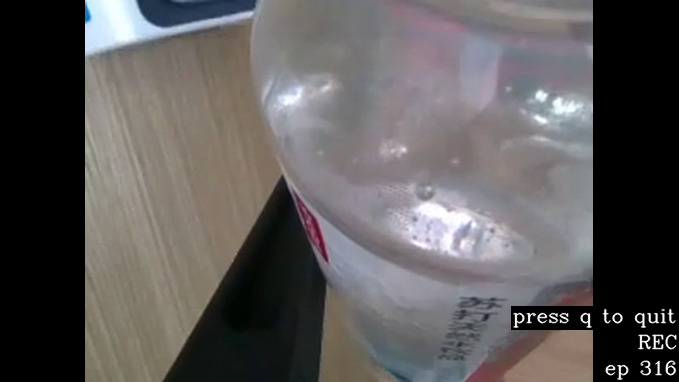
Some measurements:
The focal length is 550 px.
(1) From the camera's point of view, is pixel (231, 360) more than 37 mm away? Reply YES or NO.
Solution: YES
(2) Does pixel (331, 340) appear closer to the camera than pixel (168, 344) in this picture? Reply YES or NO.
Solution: NO
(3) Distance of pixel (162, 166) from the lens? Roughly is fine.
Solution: roughly 341 mm
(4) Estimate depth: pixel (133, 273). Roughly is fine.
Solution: roughly 334 mm
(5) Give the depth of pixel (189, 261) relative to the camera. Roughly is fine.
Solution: roughly 358 mm
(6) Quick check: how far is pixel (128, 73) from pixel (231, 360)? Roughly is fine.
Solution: roughly 278 mm
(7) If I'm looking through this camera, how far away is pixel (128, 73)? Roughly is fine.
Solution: roughly 323 mm
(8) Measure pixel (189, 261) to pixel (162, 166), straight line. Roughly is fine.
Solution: roughly 62 mm
